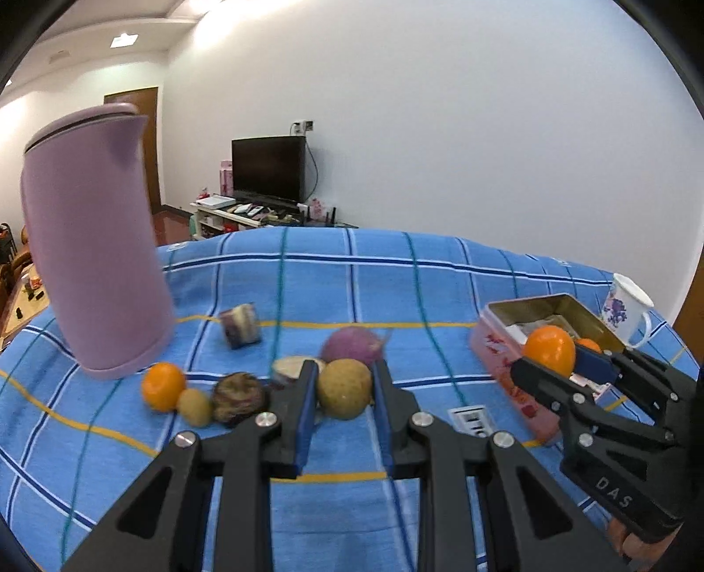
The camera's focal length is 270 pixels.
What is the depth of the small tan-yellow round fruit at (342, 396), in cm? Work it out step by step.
Physical size: about 2.5 cm
Opposite edges: (340, 419), (347, 358)
Size in pixels = sqrt((347 - 340)^2 + (419 - 358)^2) = 61 px
Depth = focal length * physical size / size in pixels = 270 * 2.5 / 61 = 11.1 cm
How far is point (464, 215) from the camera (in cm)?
120.8
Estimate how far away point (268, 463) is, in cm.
6.6
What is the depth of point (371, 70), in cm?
109.3
